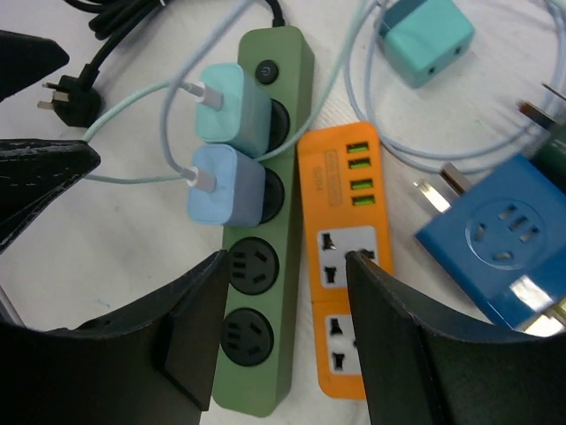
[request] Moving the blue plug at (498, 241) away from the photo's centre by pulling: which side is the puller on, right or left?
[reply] right
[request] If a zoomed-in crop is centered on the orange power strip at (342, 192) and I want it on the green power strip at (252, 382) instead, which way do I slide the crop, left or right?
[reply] left
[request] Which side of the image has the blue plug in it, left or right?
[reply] right
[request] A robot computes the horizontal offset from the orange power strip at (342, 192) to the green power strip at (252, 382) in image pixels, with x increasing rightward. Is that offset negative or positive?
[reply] negative
